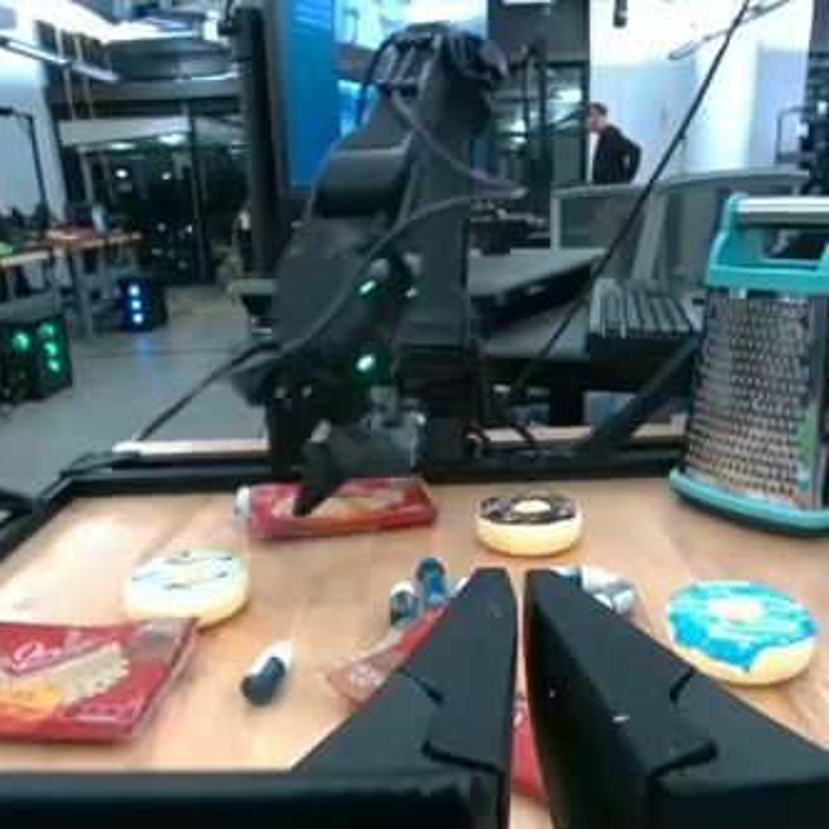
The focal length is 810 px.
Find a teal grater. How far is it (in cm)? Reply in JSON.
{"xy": [770, 471], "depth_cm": 63.1}
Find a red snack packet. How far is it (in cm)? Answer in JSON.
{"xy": [372, 506], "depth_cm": 69.1}
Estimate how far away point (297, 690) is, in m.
0.458
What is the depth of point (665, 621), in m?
0.515
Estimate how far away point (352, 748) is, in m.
0.062
